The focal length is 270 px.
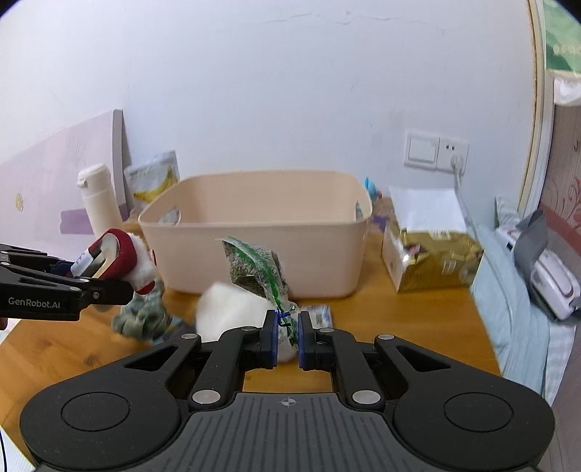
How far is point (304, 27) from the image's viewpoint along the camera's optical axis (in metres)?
0.450

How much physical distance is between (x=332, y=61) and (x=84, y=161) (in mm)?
766

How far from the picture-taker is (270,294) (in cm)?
13.6

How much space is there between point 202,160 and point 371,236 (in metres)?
0.481

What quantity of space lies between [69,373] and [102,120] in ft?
2.310

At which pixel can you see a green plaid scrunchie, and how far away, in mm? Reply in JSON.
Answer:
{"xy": [145, 316], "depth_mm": 262}

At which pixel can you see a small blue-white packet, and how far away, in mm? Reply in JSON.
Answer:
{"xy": [320, 316], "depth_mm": 289}

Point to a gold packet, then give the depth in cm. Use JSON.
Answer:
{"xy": [431, 254], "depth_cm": 31.1}

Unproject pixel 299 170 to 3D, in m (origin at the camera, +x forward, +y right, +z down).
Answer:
(0.432, 0.019, -0.139)

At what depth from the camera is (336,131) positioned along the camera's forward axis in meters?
0.581

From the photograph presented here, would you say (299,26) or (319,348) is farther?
(299,26)

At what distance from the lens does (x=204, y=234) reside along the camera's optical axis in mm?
279

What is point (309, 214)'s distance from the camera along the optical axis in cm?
46.8

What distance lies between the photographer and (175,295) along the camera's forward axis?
1.173 ft

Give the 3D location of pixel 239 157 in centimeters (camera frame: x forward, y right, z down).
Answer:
(65.2, -12.4, -24.8)

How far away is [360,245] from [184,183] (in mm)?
310

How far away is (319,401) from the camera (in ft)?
0.183

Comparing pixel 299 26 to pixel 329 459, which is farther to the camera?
pixel 299 26

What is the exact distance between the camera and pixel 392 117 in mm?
536

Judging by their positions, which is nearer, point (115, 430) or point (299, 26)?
point (115, 430)
